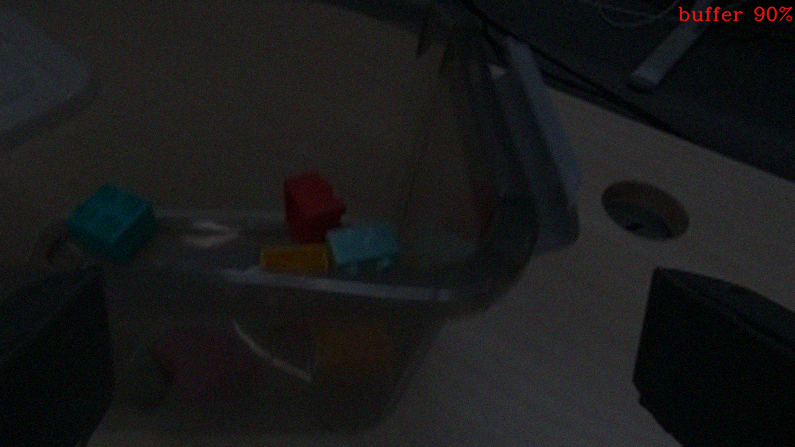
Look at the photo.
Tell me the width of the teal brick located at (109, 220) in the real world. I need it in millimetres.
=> Approx. 37 mm.
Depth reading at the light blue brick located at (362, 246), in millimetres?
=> Approx. 267 mm.
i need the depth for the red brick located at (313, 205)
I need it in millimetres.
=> Approx. 281 mm.
